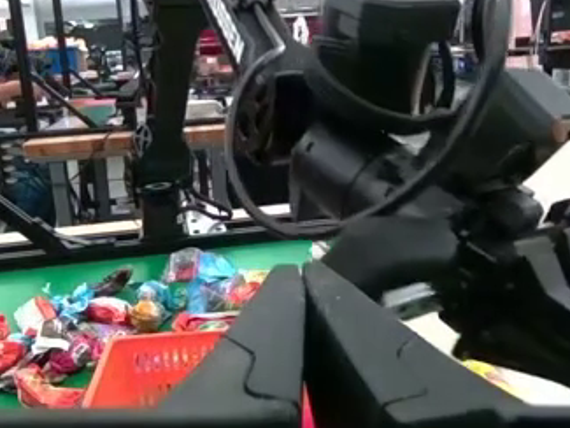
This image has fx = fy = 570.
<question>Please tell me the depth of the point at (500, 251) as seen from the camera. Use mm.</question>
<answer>The depth is 230 mm.</answer>
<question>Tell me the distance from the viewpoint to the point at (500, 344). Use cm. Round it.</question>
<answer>Approximately 24 cm.</answer>
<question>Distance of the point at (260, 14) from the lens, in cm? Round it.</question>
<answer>Depth: 41 cm.</answer>
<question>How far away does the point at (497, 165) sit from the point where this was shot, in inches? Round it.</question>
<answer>10 in.</answer>
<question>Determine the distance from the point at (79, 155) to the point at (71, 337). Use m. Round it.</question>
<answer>Straight line: 1.61 m.</answer>
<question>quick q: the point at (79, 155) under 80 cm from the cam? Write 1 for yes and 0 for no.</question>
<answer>0</answer>
